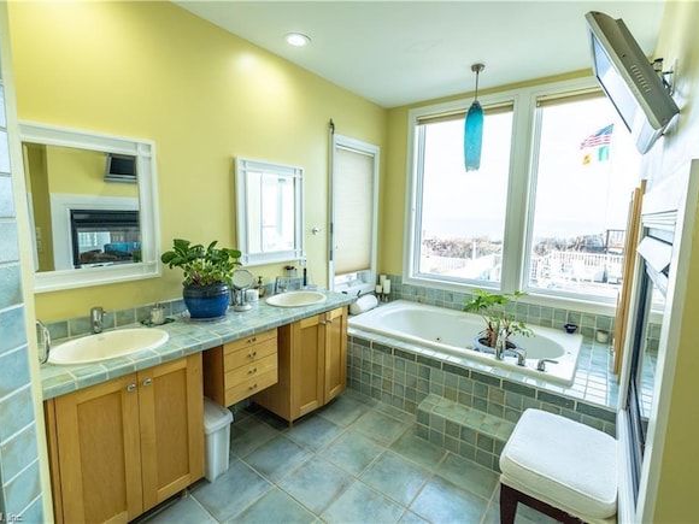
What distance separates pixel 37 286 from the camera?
1.63m

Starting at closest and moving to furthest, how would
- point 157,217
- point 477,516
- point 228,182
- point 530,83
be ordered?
1. point 477,516
2. point 157,217
3. point 228,182
4. point 530,83

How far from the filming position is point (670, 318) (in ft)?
2.22

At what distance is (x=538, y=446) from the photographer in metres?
1.46

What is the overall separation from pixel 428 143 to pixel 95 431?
3.46 meters

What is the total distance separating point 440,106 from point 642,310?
2.63 m

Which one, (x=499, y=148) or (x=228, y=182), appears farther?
(x=499, y=148)

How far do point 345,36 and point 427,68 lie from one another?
0.76 meters

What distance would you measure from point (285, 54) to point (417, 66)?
1.03 m

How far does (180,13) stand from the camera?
79.7 inches

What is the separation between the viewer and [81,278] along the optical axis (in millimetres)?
1775

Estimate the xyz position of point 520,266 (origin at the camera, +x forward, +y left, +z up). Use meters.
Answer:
(3.05, -1.58, -0.04)

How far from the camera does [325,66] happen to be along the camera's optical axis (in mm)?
2708

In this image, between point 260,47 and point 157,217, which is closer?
point 157,217

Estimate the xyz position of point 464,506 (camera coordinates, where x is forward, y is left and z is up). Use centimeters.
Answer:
(174, -61, -128)

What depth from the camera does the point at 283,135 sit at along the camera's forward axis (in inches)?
105

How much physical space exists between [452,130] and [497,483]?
3006 mm

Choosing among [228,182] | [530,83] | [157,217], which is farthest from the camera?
[530,83]

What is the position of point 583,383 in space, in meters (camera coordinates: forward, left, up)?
(2.06, -1.48, -0.77)

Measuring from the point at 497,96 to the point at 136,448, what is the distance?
3.57m

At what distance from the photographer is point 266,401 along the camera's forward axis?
8.06ft

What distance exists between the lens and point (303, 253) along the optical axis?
294 centimetres
